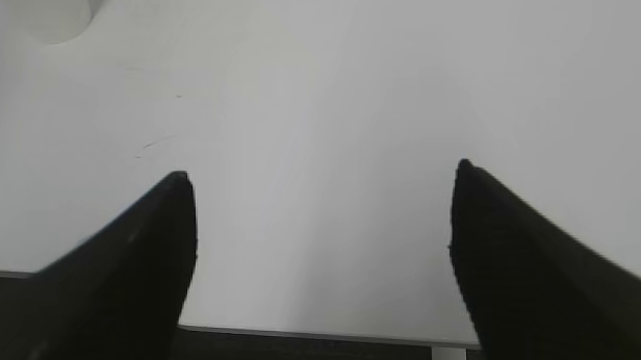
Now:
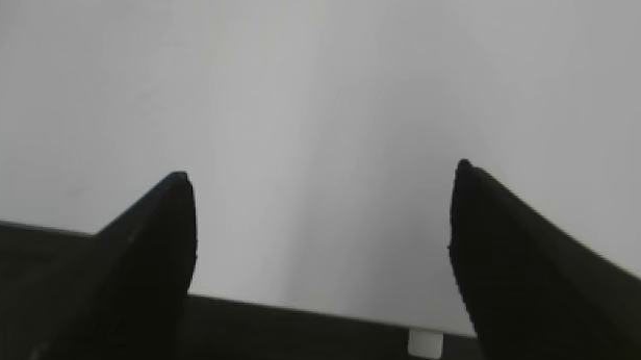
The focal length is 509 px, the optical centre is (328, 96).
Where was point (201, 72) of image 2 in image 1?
[206, 120]
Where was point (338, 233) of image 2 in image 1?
[350, 258]
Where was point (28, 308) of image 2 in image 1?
on the gripper
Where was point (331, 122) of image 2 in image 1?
[333, 153]
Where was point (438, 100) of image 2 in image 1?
[433, 123]
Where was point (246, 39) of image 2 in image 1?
[246, 86]
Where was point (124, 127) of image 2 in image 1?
[136, 178]
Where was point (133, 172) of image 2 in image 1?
hidden
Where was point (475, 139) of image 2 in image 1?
[472, 156]
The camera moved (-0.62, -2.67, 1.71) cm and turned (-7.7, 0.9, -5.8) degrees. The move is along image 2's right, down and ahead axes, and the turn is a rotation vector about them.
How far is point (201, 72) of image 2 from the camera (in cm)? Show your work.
In image 1: (206, 120)
Lens distortion: small
Corrected for the turn = (206, 120) rotated by (7.7, -0.9, 5.8) degrees = (199, 39)
Parallax in y = 39 - 72 = -33 px
Pixels from centre = 39 - 96 = -57 px
Depth = (focal length * move down - pixels from centre * move ahead) / parallax = (509 * (-2.67) - (-57) * 1.71) / (-33) = (-1359.03 - (-97.47)) / (-33) = -1261.56 / (-33) = 38.2 cm
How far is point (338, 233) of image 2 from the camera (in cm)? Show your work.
In image 1: (350, 258)
Lens distortion: small
Corrected for the turn = (350, 258) rotated by (7.7, -0.9, 5.8) degrees = (329, 186)
Parallax in y = 186 - 233 = -47 px
Pixels from centre = 186 - 96 = 90 px
Depth = (focal length * move down - pixels from centre * move ahead) / parallax = (509 * (-2.67) - 90 * 1.71) / (-47) = (-1359.03 - 153.9) / (-47) = -1512.93 / (-47) = 32.2 cm
